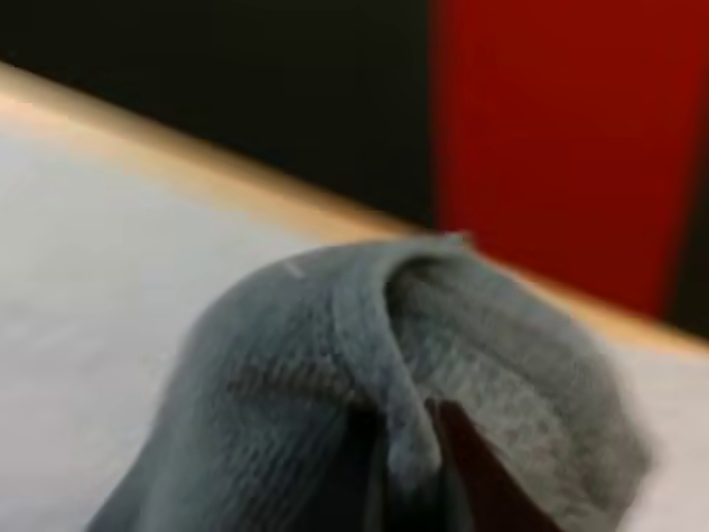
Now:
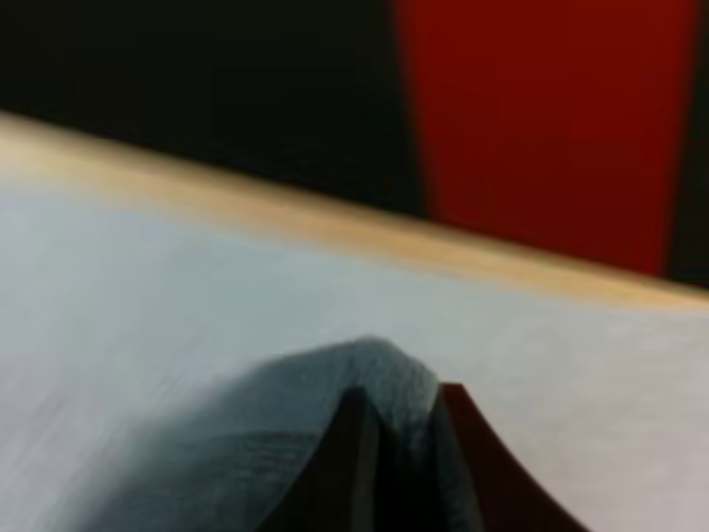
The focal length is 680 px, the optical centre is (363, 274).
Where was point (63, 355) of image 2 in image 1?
[111, 291]
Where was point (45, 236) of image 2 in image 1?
[103, 184]
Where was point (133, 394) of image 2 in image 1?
[175, 336]
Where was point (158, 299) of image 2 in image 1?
[205, 255]
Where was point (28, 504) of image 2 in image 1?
[66, 420]
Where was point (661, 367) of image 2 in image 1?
[665, 382]
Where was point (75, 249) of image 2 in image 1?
[131, 199]
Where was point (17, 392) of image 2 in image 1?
[65, 318]
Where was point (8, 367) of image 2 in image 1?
[58, 295]
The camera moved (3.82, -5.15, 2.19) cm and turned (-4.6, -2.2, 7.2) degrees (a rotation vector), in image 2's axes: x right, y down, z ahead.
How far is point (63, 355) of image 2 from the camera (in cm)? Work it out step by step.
Same point in image 1: (111, 291)
Lens distortion: small
Corrected for the turn = (111, 291) rotated by (4.6, 2.2, -7.2) degrees = (141, 266)
Shift in y = 266 - 355 = -89 px
Pixels from centre = 266 - 274 = -8 px
Depth = (focal length * move down - pixels from centre * move ahead) / shift = (680 * (-5.15) - (-8) * 2.19) / (-89) = (-3502 - (-17.52)) / (-89) = -3484.48 / (-89) = 39.2 cm
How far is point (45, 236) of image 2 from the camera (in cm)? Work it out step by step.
Same point in image 1: (103, 184)
Lens distortion: small
Corrected for the turn = (103, 184) rotated by (4.6, 2.2, -7.2) degrees = (117, 161)
Shift in y = 161 - 236 = -75 px
Pixels from centre = 161 - 274 = -113 px
Depth = (focal length * move down - pixels from centre * move ahead) / shift = (680 * (-5.15) - (-113) * 2.19) / (-75) = (-3502 - (-247.47)) / (-75) = -3254.53 / (-75) = 43.4 cm
